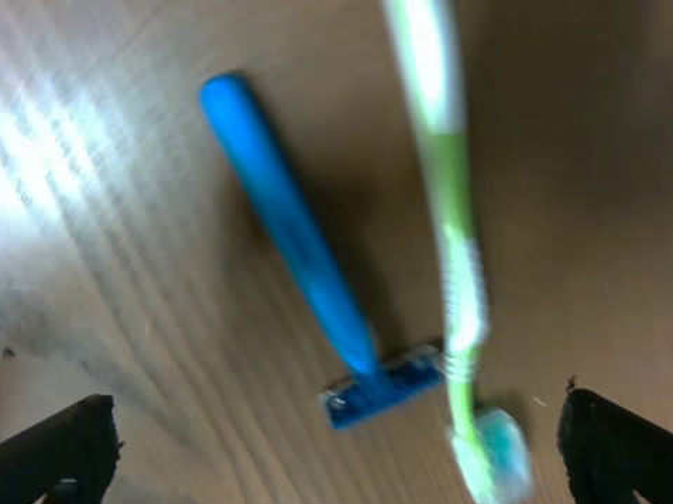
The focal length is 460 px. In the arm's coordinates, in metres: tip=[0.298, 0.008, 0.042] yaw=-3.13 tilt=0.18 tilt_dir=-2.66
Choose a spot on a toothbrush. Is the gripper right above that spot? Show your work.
Toothbrush: at (487, 436)
Where the gripper would land: (299, 296)
Offset right in the picture: about 0.067 m
Offset up in the picture: about -0.056 m
Picture right, in the arm's axes = (cos(yaw), sin(yaw)) = (cos(-3.13), sin(-3.13)) = (-1.000, -0.012)
Picture up, in the arm's axes = (-sin(yaw), cos(yaw)) = (0.012, -1.000)
Move = offset right * picture right + offset up * picture up = 0.067 * (-1.000, -0.012) + (-0.056) * (0.012, -1.000) = (-0.068, 0.055) m
Goal = tip + move = (0.298, 0.008) + (-0.068, 0.055) = (0.230, 0.063) m
Length of the move = sqrt((-0.068)^2 + 0.055^2) = 0.087 m
Lined up (within 0.02 m)? 0.087 >= 0.02, so no
